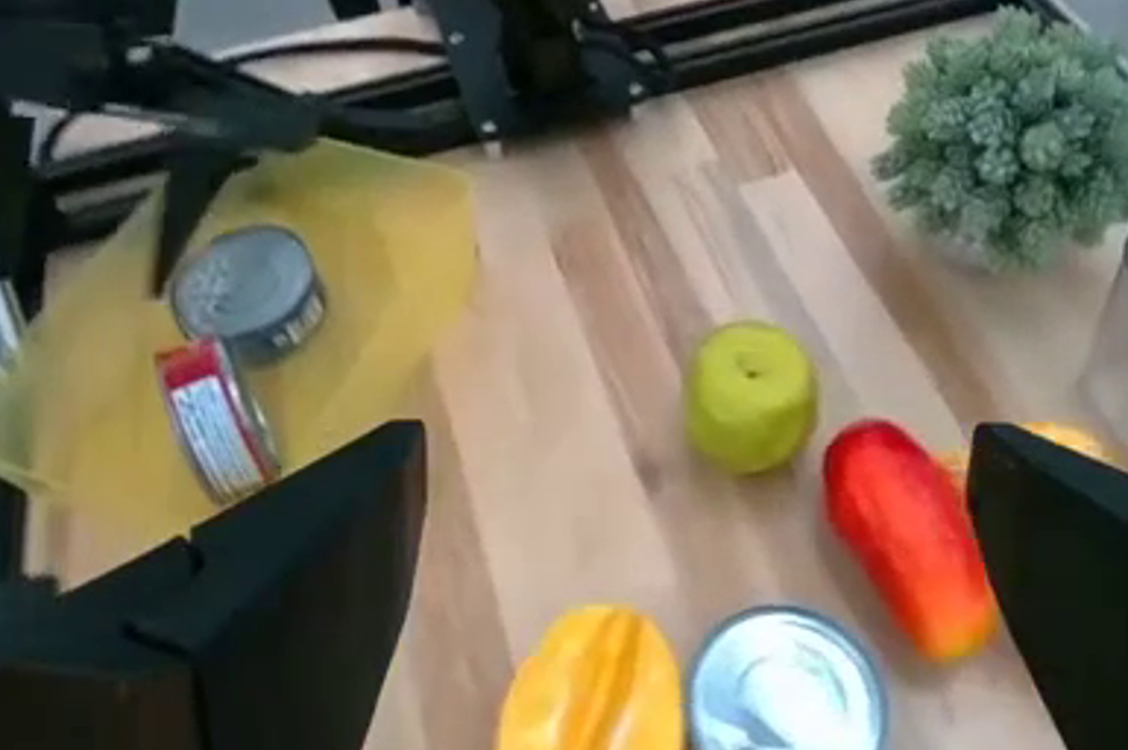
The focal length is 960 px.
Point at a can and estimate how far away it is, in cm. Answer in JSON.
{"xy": [789, 707], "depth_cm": 40.1}
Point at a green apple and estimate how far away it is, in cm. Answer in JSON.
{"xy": [748, 376], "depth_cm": 47.0}
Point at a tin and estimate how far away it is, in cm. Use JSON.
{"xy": [221, 429], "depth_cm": 47.6}
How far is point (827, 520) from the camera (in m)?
0.465
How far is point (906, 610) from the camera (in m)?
0.424
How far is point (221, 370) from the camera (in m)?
0.481
